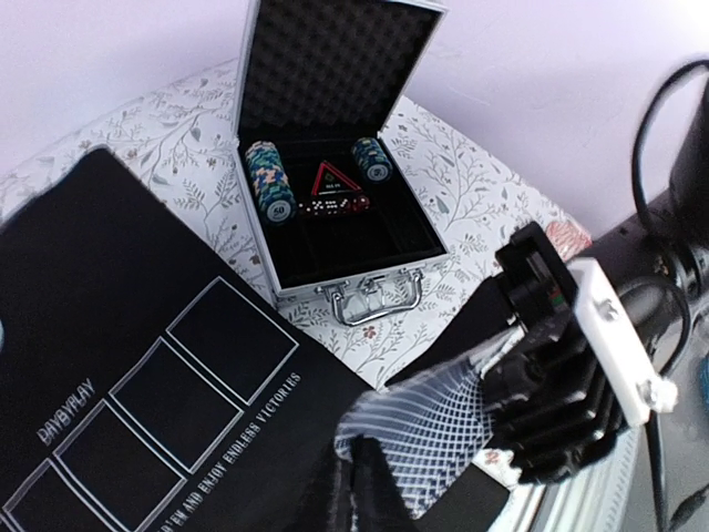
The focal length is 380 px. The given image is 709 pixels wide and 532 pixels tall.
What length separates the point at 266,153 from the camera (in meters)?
0.409

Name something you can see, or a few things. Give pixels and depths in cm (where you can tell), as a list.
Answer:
- open silver case (367, 278): 37.8 cm
- top card (432, 438)

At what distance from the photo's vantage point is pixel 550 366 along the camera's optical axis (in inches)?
3.00

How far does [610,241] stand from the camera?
14.5 cm

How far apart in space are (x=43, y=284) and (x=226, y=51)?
474mm

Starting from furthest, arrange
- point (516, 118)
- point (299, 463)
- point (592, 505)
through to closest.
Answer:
point (516, 118) → point (592, 505) → point (299, 463)

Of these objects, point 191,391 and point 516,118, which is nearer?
point 191,391

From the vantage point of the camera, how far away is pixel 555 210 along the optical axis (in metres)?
0.609

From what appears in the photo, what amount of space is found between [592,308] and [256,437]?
0.279 m

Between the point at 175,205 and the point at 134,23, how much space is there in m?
0.264

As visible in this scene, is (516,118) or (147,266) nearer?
(147,266)

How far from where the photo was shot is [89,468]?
0.730 ft

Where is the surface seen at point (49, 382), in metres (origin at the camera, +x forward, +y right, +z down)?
(0.244, -0.263, 0.106)

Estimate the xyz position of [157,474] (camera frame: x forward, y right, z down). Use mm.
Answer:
(241, -154, 171)

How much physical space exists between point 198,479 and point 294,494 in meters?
0.078

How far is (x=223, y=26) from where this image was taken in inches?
19.86

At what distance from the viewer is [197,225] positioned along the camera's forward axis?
0.383 meters

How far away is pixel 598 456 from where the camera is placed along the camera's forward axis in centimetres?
6.6
